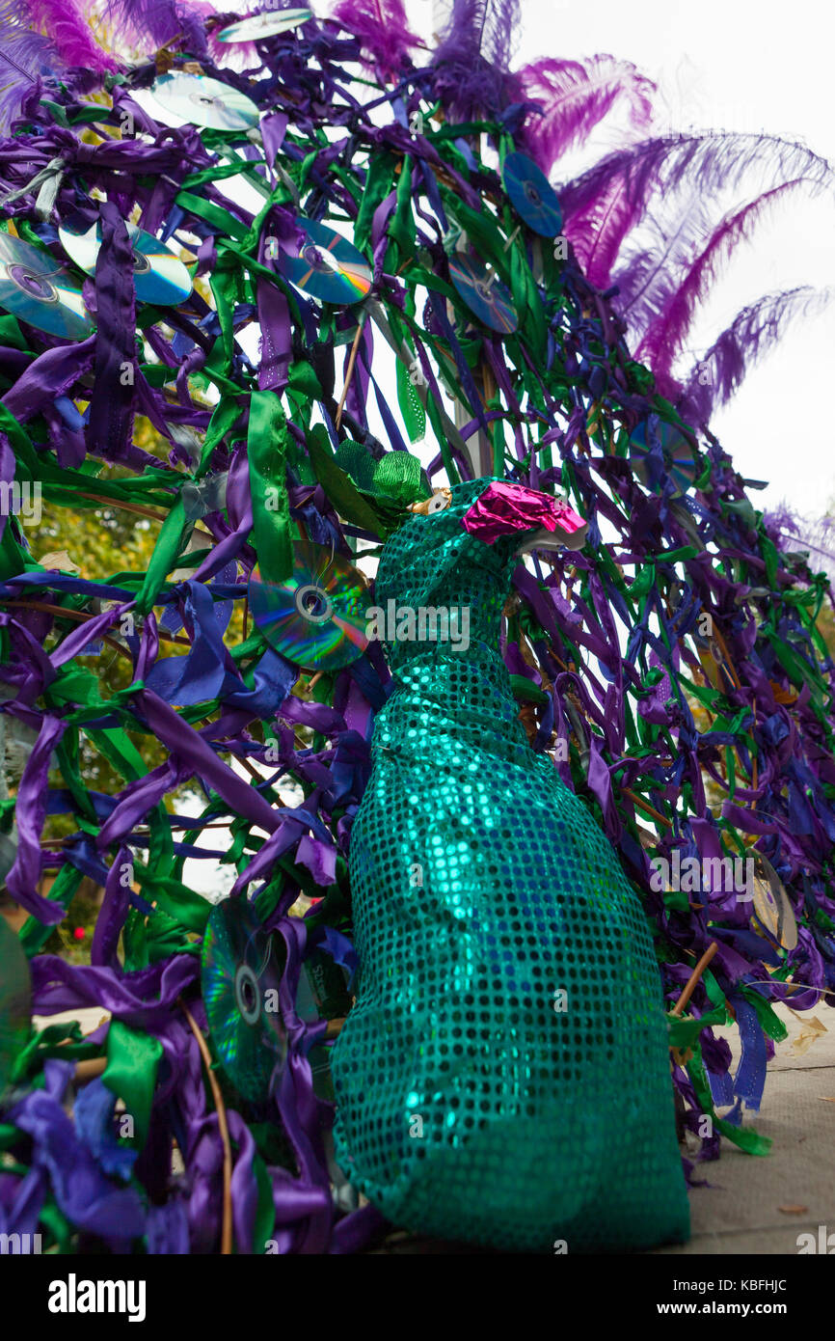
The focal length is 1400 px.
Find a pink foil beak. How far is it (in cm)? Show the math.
Position in the image: (523, 518)
Edge pixels: (470, 507), (586, 529)
Size in the image = √((586 - 470)² + (529 - 507)²) = 118 px
Physical size ≈ 8.4 cm
Distance from the camera = focal length × physical size / size in the image = 1400 × 8.4 / 118 = 99.7 cm
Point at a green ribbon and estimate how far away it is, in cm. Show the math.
Position in the image: (270, 485)
Edge pixels: (263, 392), (277, 584)
Size in the image = √((277 - 263)² + (584 - 392)²) = 193 px
Physical size ≈ 13.3 cm
Distance from the camera = focal length × physical size / size in the image = 1400 × 13.3 / 193 = 96.5 cm
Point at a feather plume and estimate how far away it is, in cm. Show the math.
Position in the image: (701, 279)
Edge pixels: (643, 361), (794, 177)
Size in the image = √((794 - 643)² + (361 - 177)²) = 238 px
Physical size ≈ 28.2 cm
Distance from the camera = focal length × physical size / size in the image = 1400 × 28.2 / 238 = 165.9 cm
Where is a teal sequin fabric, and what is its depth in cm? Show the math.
Position in the image: (494, 952)
Edge pixels: (423, 518), (542, 1247)
Size in the image = √((542 - 423)² + (1247 - 518)²) = 739 px
Physical size ≈ 46.8 cm
Distance from the camera = focal length × physical size / size in the image = 1400 × 46.8 / 739 = 88.7 cm
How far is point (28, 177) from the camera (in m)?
0.980
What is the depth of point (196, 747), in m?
0.882
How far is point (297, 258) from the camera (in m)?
1.053
